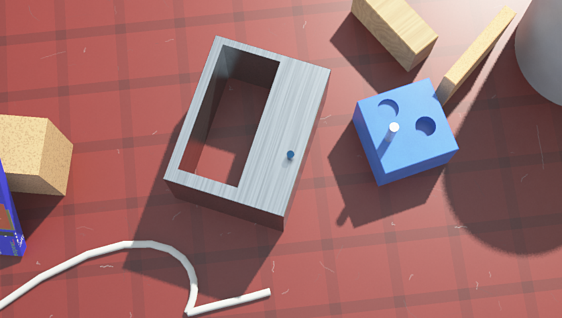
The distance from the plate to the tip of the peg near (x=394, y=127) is 3 cm.
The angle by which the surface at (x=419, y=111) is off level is 0 degrees.
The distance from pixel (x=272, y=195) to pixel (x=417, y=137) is 13 cm.
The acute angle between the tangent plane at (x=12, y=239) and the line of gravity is 31 degrees.
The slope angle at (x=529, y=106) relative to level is 0 degrees.
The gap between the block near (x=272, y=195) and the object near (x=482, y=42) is 9 cm.
